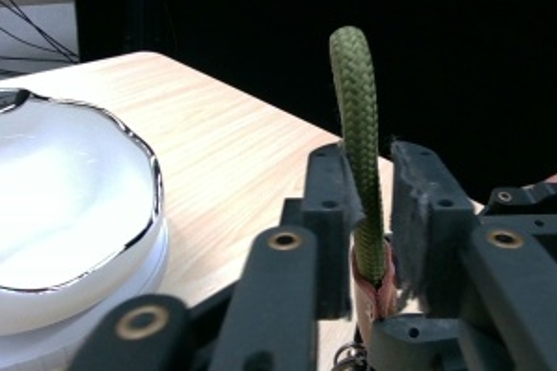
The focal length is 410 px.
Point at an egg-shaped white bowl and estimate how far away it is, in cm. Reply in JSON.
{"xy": [53, 194], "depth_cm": 26.1}
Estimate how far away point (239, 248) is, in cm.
32.1
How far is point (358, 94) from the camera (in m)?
0.09
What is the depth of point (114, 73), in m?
0.53
